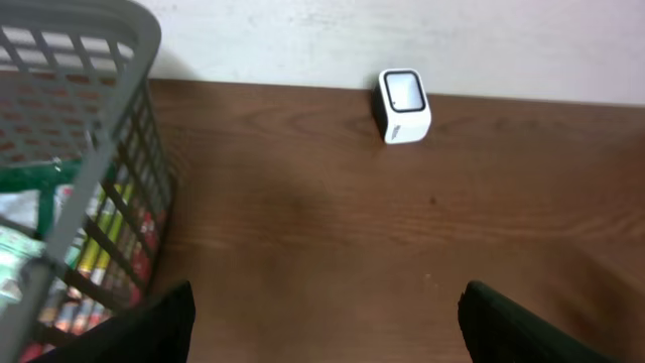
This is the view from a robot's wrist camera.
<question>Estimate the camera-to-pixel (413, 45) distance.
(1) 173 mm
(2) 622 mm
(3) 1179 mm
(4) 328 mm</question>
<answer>(2)</answer>
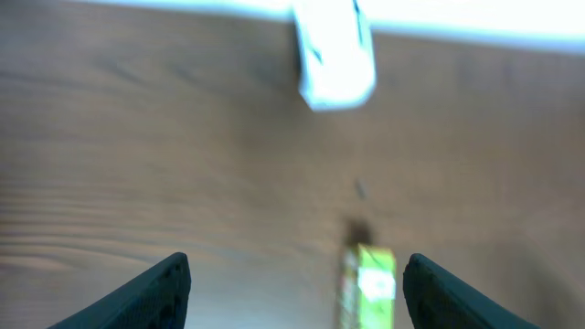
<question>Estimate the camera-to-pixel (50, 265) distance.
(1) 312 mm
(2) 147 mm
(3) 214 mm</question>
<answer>(1)</answer>
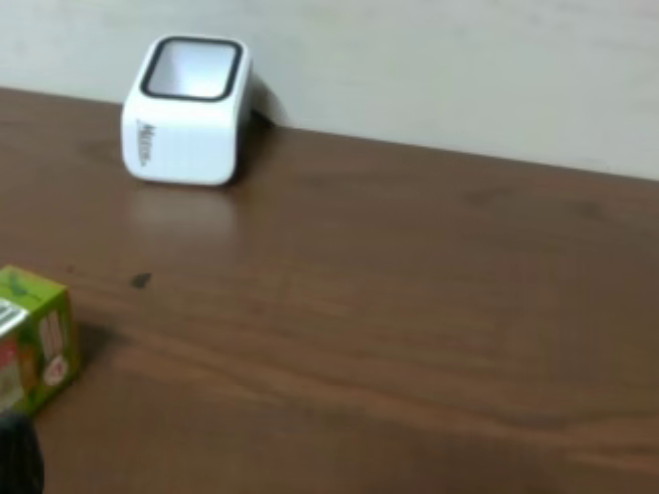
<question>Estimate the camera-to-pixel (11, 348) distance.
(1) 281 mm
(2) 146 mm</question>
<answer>(1)</answer>
